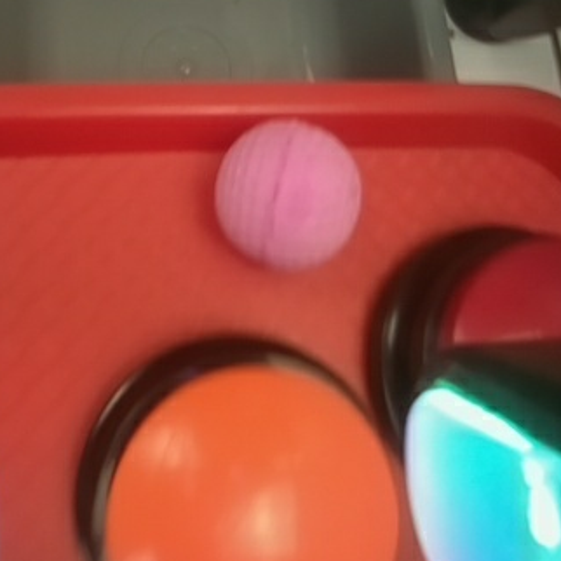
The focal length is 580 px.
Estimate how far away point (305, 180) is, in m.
0.14
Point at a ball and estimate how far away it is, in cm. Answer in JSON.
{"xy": [286, 192], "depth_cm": 14.3}
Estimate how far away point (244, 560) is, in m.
0.13
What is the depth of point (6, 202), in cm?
16.7
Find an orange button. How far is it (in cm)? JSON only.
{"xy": [250, 504], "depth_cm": 12.9}
